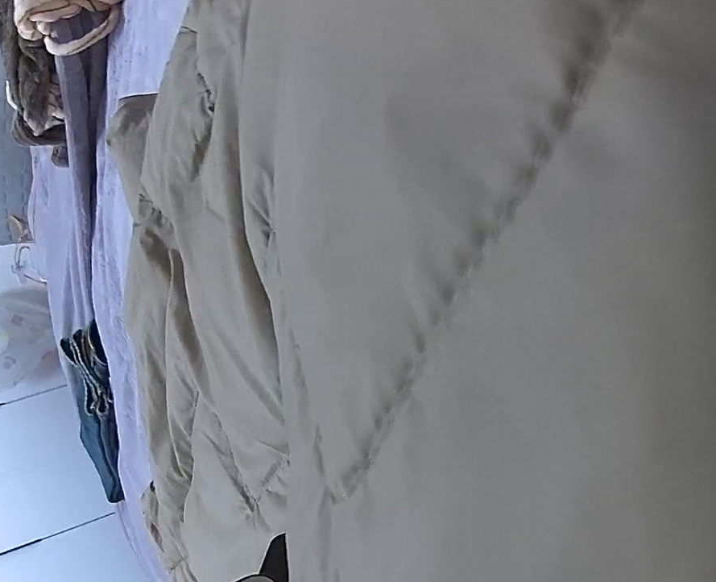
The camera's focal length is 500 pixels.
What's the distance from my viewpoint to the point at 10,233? about 1.56 metres
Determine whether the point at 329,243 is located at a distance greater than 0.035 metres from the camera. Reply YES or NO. YES
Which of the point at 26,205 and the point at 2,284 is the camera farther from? the point at 2,284
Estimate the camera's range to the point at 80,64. about 0.58 metres
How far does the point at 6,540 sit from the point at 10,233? about 1.21 metres
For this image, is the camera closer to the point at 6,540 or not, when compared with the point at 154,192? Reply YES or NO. NO
